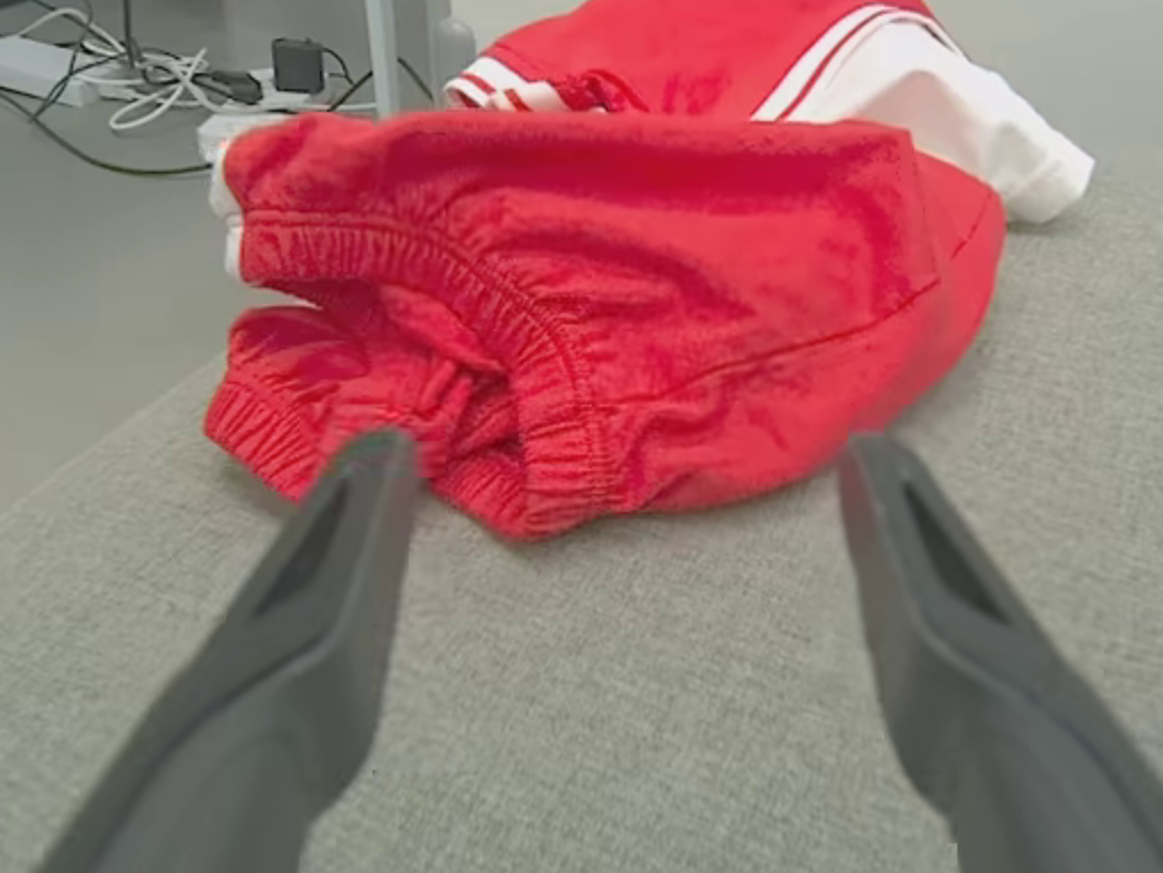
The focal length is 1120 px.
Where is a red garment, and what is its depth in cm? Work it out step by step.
Pixel: (638, 300)
Endpoints: (601, 514), (607, 118)
Size in the image = sqrt((607 - 601)**2 + (514 - 118)**2) = 396 px
Real size ~ 9.2 cm
Depth = focal length * real size / size in the image = 1120 * 9.2 / 396 = 26.0 cm
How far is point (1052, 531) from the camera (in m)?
0.25
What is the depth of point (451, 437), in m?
0.25
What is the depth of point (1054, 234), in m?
0.36
